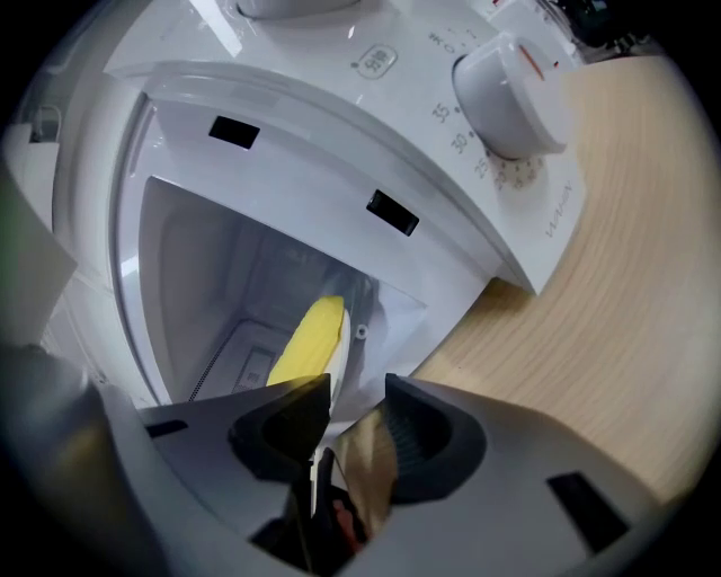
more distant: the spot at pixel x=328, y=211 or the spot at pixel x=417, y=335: The spot at pixel x=417, y=335
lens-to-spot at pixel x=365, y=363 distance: 13.7 cm
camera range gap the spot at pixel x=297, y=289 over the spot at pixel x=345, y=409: 19.6 cm
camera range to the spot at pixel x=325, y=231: 6.7 cm
